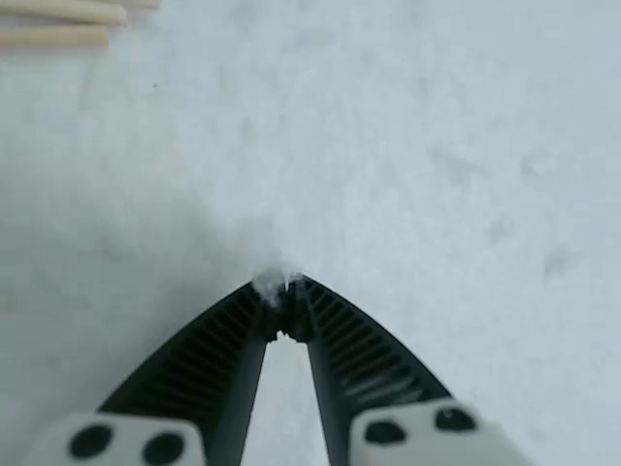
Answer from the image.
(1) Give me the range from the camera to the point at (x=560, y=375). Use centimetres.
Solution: 16.8 centimetres
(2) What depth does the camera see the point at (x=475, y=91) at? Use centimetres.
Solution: 16.1 centimetres
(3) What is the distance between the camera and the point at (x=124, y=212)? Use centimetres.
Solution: 12.7 centimetres
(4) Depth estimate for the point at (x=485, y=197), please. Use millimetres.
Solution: 160 millimetres
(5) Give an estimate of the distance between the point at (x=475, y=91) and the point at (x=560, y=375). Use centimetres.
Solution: 11.1 centimetres
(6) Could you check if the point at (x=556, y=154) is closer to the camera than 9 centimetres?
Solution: Nope
